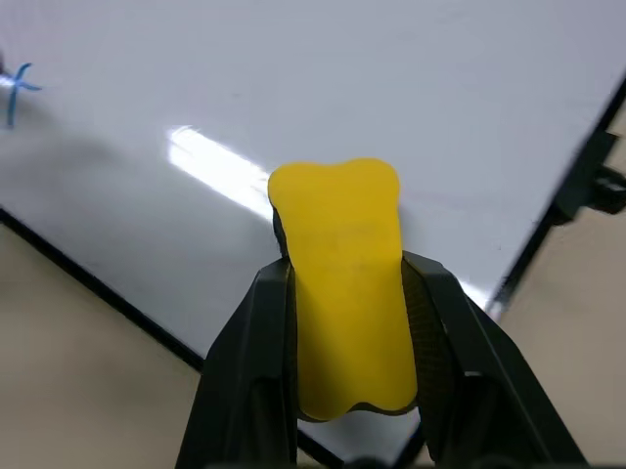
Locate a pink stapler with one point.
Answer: not in view
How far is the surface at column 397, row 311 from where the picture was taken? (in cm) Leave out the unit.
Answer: 9.3
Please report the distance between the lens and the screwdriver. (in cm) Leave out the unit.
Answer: not in this picture
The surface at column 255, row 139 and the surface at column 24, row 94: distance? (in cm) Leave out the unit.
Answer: 9.2
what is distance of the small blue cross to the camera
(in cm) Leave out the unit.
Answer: 14.6
